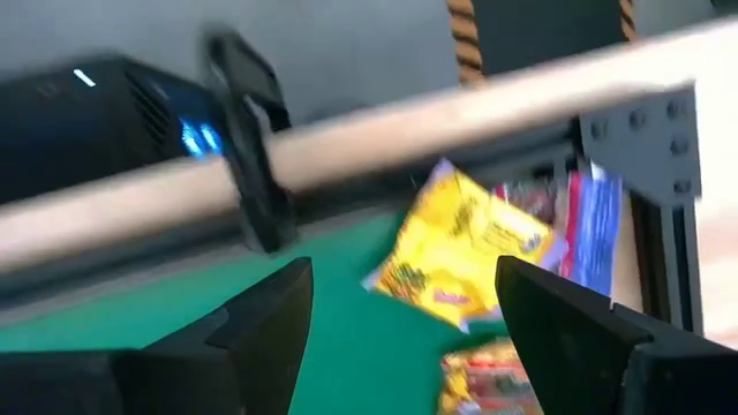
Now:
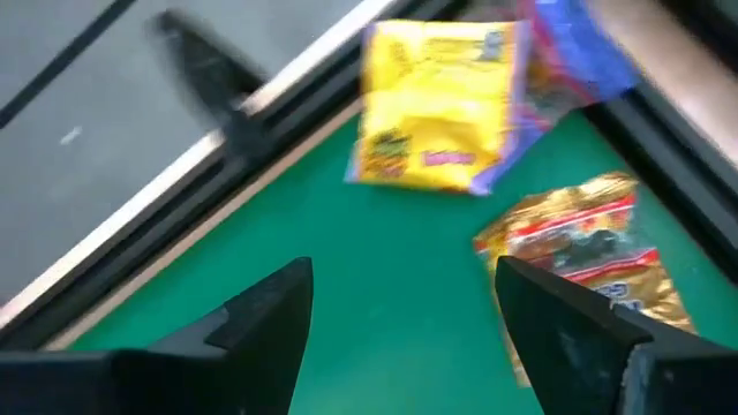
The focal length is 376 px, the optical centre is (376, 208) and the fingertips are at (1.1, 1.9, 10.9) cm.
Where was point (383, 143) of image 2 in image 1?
[405, 271]
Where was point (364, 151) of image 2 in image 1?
[387, 270]
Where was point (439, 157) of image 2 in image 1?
[445, 297]
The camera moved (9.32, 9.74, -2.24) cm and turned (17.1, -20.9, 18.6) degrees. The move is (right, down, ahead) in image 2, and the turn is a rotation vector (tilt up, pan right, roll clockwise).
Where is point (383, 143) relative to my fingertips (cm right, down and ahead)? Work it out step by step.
Same point in image 1: (405, 271)
Lens distortion: small
Corrected for the turn = (405, 271) rotated by (-17.1, 20.9, -18.6) degrees = (609, 369)
Parallax in x = 609 - 383 = 226 px
Pixels from centre = 609 - 376 = 233 px
Depth = (focal length × move right - pixels from centre × move ahead) / parallax = (376 × 9.32 - 233 × (-2.24)) / 226 = (3504.32 - (-521.92)) / 226 = 4026.24 / 226 = 17.8 cm
Right of the camera = (x - centre x) × depth / focal length = (383 - 376) × 17.8 / 376 = 0.3 cm
Down from the camera = (y - centre y) × depth / focal length = (143 - 208) × 17.8 / 376 = -3.1 cm
From the fingertips = (right, down, depth) - fingertips = (0.3, -3.1, 17.8) - (1.1, 1.9, 10.9) = (-0.8, -5.0, 6.9) cm
If I closed now, would that point be between the fingertips? no
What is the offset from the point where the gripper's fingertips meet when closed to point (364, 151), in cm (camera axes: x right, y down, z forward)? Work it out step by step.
Same point in image 1: (387, 270)
Lens distortion: small
Corrected for the turn = (387, 270) rotated by (-17.1, 20.9, -18.6) degrees = (585, 373)
Parallax in y = 373 - 151 = 222 px
Pixels from centre = 373 - 208 = 165 px
Depth = (focal length × move down - pixels from centre × move ahead) / parallax = (376 × 9.74 - 165 × (-2.24)) / 222 = (3662.24 - (-369.6)) / 222 = 4031.84 / 222 = 18.2 cm
Right of the camera = (x - centre x) × depth / focal length = (364 - 376) × 18.2 / 376 = -0.6 cm
Down from the camera = (y - centre y) × depth / focal length = (151 - 208) × 18.2 / 376 = -2.8 cm
From the fingertips = (right, down, depth) - fingertips = (-0.6, -2.8, 18.2) - (1.1, 1.9, 10.9) = (-1.7, -4.7, 7.3) cm
If I closed now, would that point be between the fingertips? no
